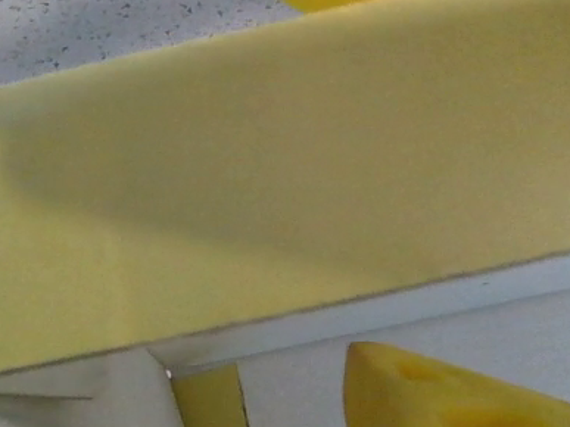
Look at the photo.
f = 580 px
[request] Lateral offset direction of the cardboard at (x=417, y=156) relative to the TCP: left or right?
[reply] right
